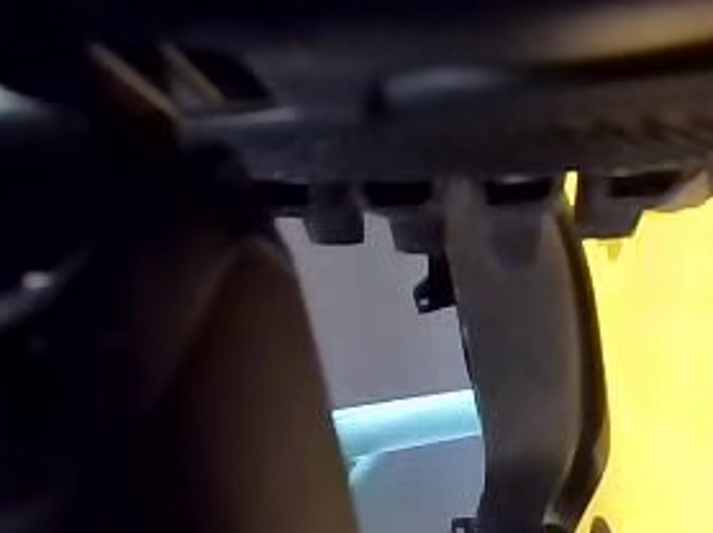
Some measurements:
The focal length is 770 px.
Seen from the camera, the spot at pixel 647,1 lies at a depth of 5.5 centimeters.
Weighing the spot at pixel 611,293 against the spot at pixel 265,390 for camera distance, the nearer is the spot at pixel 265,390.
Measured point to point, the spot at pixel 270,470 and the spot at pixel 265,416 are 0.5 centimeters apart.
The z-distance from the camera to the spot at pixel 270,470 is 6.4 centimeters.
